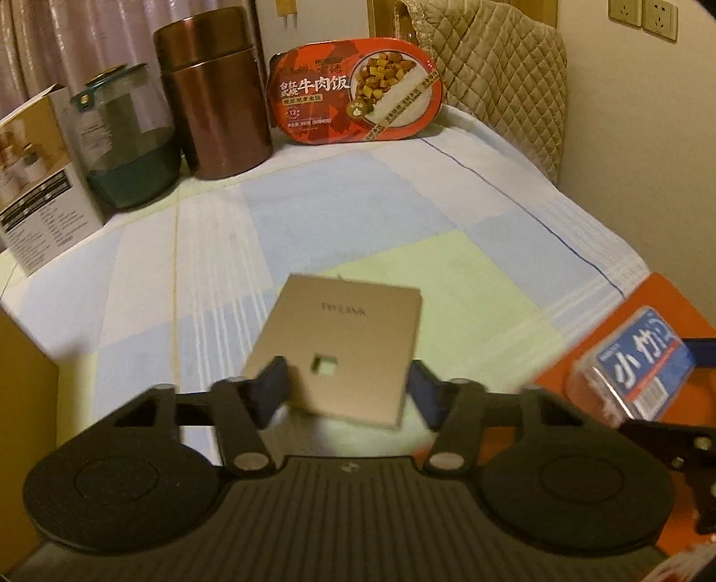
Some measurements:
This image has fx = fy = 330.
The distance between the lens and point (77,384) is 17.1 cm.
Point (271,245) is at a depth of 25.4 cm.
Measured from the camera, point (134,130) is 27.5 cm away.
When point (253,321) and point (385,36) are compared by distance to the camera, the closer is point (253,321).
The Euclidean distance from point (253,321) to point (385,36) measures 46.3 cm.
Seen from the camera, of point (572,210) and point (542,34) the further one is point (542,34).
